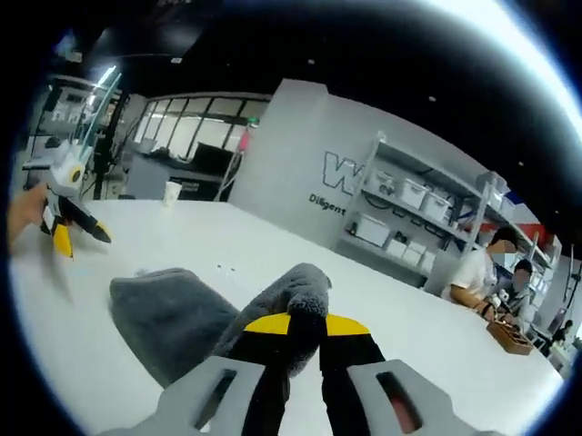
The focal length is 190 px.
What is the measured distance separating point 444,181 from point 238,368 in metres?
2.660

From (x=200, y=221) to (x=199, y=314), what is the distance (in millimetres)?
483

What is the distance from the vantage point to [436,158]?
2.159 metres

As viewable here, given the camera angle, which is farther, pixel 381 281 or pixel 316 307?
pixel 381 281

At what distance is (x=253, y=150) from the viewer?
8.659ft

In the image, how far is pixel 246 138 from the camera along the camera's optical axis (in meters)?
2.427

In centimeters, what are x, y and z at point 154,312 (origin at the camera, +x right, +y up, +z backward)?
(-20.2, -11.9, -18.7)

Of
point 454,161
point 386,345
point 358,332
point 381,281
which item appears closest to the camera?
point 358,332

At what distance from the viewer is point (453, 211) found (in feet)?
7.058

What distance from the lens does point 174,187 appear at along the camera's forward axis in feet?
1.991

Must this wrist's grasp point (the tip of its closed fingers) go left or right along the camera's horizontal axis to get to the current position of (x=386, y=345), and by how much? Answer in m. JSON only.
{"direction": "right", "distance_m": 0.176}

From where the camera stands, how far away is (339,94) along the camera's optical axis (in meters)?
2.340

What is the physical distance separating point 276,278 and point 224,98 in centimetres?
442.2

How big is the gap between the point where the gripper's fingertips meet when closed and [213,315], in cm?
19.6

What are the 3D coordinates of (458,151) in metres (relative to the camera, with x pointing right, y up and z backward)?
(2.424, 1.157, -2.046)

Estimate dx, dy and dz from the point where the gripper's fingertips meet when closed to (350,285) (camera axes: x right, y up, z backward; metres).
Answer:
(0.156, -0.146, -0.489)

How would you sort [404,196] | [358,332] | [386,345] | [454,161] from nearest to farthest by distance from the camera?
[358,332] → [386,345] → [404,196] → [454,161]

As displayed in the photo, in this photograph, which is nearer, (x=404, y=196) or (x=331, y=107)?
(x=404, y=196)

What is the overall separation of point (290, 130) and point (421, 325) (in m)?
2.741

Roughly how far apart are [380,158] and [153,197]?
295.8cm

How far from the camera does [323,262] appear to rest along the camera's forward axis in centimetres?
75.3

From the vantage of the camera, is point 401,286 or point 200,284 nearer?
point 200,284

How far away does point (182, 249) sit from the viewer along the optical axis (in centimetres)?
40.5

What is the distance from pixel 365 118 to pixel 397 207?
1.361 metres

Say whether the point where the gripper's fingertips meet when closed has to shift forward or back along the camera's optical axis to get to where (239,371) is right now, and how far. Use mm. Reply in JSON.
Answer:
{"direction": "back", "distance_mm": 74}

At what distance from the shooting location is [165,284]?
0.249m

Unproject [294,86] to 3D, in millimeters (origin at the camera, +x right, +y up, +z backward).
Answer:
(-107, 2164, -2408)
